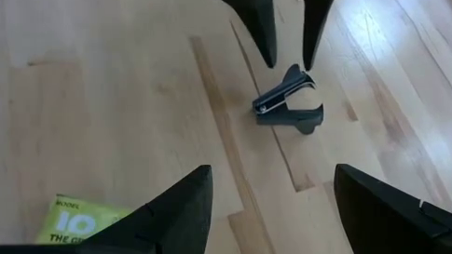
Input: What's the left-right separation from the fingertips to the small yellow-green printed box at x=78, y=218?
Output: left 111mm
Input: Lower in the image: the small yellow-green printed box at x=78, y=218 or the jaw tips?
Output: the small yellow-green printed box at x=78, y=218
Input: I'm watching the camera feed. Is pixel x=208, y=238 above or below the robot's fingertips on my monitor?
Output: below
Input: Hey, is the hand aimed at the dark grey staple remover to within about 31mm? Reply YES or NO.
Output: YES
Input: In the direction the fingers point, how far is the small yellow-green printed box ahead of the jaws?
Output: 49mm
